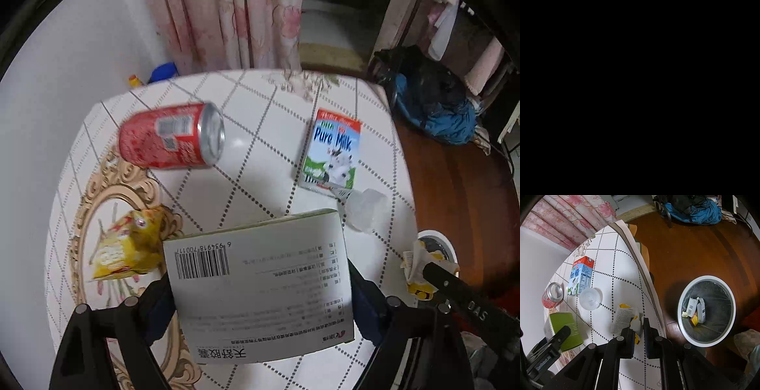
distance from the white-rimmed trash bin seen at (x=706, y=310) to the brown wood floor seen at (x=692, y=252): 41.0 cm.
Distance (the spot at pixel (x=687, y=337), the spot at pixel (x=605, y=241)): 35.7 cm.
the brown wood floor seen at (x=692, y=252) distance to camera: 52.2 cm.
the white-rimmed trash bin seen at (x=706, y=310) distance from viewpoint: 40.5 cm.
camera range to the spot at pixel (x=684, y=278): 52.4 cm.
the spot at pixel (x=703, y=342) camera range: 22.8 cm.
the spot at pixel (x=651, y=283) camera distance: 21.2 cm.
